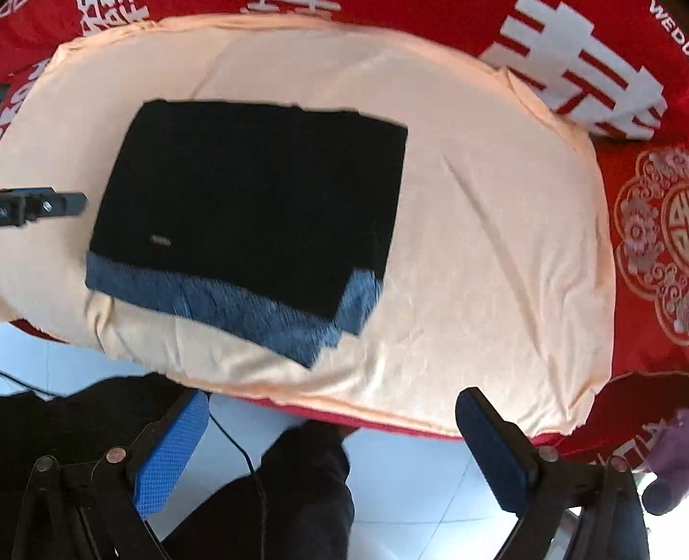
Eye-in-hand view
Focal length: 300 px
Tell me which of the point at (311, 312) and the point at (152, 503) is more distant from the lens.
the point at (311, 312)
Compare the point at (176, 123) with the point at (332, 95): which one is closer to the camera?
the point at (176, 123)
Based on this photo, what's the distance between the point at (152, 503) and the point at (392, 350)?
about 23.9 centimeters
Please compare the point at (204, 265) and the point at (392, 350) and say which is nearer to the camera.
the point at (204, 265)
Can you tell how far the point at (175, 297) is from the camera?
about 20.0 centimeters
